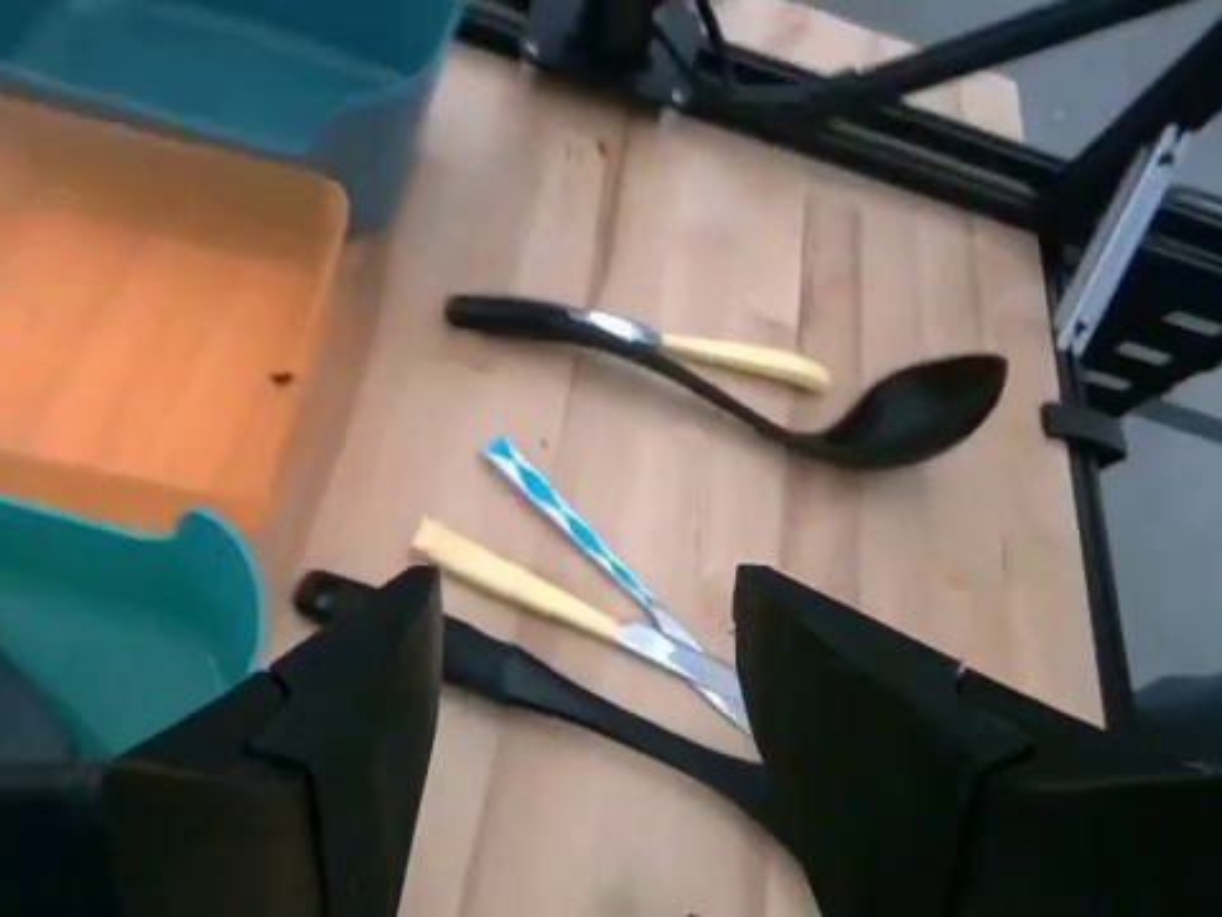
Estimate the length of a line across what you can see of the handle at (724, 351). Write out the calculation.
Physical size ≈ 10.8 cm
Endpoints: (662, 336), (828, 378)
Size in pixels = √((828 - 662)² + (378 - 336)²) = 171 px
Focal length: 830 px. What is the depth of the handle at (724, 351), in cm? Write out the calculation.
Depth = focal length × physical size / size in pixels = 830 × 10.8 / 171 = 52.4 cm
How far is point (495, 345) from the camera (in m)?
0.481
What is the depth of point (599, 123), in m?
0.584
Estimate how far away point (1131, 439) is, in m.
1.763
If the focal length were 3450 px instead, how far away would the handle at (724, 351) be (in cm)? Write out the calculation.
Depth = focal length × physical size / size in pixels = 3450 × 10.8 / 171 = 217.9 cm
